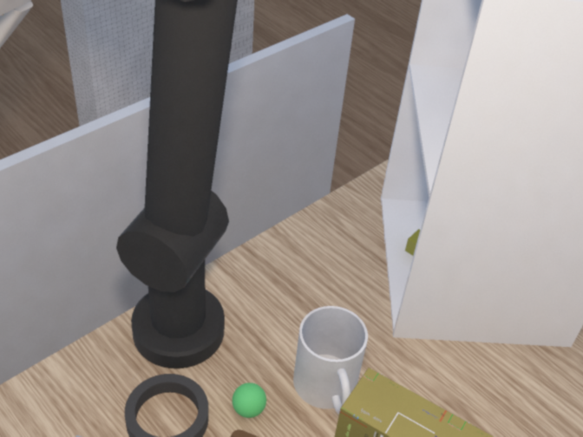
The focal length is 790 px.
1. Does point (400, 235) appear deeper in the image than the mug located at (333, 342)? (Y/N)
Y.
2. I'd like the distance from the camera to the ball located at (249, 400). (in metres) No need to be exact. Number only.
0.95
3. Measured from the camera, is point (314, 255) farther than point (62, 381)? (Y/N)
Y.
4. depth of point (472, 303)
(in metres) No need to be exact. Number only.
1.03
